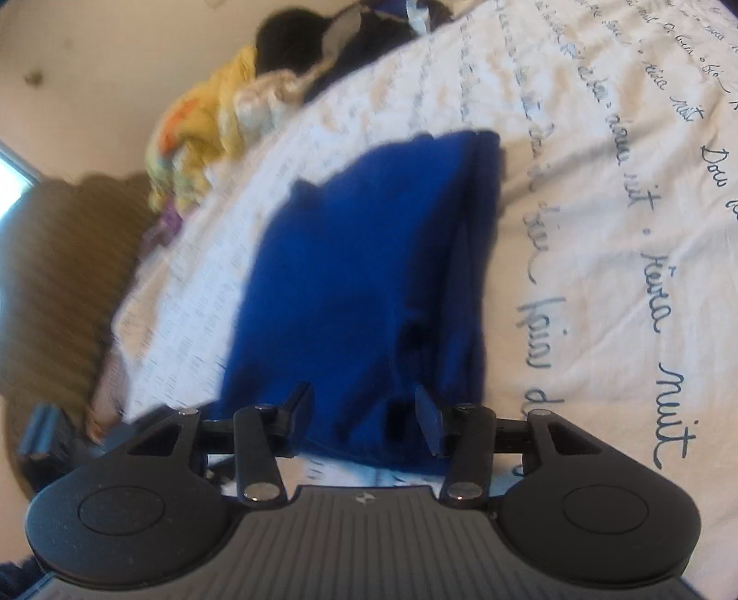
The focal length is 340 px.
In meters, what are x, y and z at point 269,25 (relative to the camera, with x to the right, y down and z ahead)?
(-0.284, -0.838, 0.723)

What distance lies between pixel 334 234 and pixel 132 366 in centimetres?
62.5

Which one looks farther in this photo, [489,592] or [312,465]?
[312,465]

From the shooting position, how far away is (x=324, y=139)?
488mm

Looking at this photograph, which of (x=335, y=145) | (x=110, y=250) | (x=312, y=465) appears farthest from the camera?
(x=110, y=250)

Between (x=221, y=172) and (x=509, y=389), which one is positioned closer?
(x=509, y=389)

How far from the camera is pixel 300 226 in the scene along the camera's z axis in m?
0.266

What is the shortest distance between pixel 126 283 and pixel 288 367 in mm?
1628

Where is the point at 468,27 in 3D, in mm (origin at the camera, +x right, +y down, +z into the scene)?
(166, -455, 397)

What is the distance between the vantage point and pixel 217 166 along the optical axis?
0.748 meters

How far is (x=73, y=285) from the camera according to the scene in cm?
117.2

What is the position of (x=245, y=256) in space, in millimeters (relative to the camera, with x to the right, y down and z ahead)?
(-167, -74, 454)

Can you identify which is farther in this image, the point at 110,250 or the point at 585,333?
the point at 110,250

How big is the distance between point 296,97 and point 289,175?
38.1 centimetres

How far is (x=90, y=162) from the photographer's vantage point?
170.0 centimetres

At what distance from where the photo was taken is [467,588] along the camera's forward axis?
34 mm

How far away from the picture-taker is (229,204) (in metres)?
0.632

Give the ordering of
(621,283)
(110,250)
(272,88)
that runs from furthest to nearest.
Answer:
(110,250) > (272,88) > (621,283)

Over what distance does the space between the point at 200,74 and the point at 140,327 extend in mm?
1919

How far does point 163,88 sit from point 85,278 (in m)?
1.355

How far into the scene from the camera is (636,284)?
0.134 m

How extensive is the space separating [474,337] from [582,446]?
10.8 centimetres

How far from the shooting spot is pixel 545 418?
0.083m
